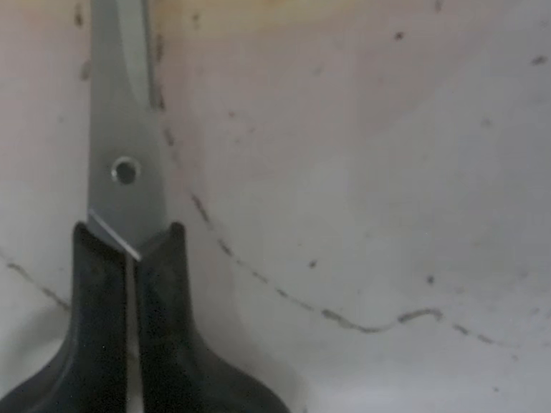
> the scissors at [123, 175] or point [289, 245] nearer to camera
the scissors at [123, 175]
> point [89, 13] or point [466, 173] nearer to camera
point [89, 13]
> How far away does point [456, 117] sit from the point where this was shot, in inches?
about 4 inches
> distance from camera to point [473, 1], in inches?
about 3 inches
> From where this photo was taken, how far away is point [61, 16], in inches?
about 3 inches
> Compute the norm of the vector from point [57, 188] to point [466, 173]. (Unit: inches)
about 3 inches
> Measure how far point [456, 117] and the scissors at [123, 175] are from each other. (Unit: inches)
about 2 inches
